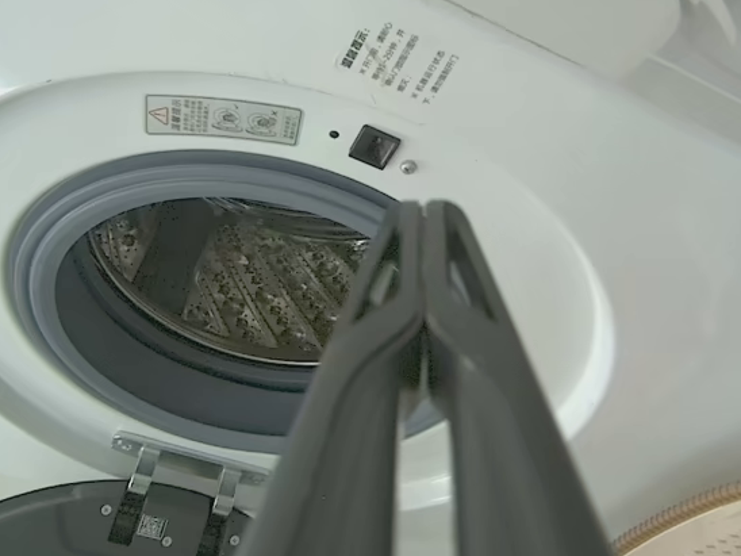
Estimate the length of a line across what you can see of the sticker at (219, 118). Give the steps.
Actual size ≈ 8.1 cm
Endpoints: (145, 113), (299, 124)
Size in the image = √((299 − 145)² + (124 − 113)²) = 154 px
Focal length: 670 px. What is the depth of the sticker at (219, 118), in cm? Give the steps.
Distance from the camera = focal length × actual size ÷ size in the image = 670 × 8.1 ÷ 154 = 35.2 cm
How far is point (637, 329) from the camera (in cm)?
42.5
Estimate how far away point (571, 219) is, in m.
0.364
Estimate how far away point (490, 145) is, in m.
0.333
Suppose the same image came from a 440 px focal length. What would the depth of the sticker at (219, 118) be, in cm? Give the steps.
Distance from the camera = focal length × actual size ÷ size in the image = 440 × 8.1 ÷ 154 = 23.1 cm
